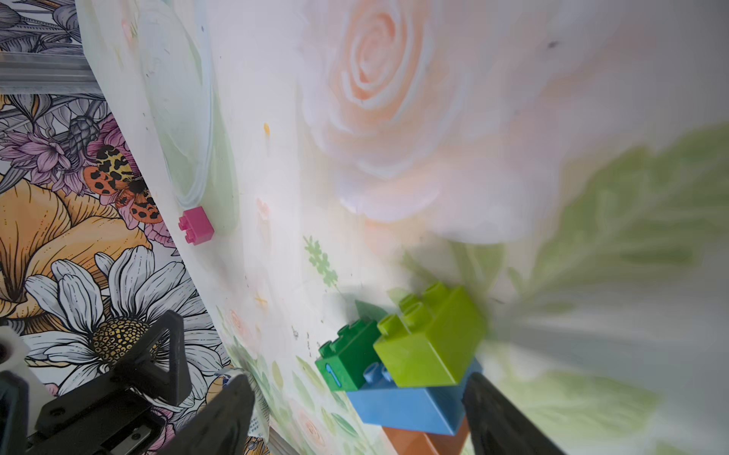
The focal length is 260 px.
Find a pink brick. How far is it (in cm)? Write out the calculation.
Location: (196, 225)
Edges: (187, 210), (204, 242)
Size in the image = √((204 − 187)² + (242 − 210)²) = 36 px
Real size ≈ 4.3 cm
Distance from the camera = focal length × real size / size in the image = 260 × 4.3 / 36 = 31.1 cm
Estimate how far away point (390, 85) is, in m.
0.100
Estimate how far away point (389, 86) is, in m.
0.100
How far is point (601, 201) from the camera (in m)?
0.071
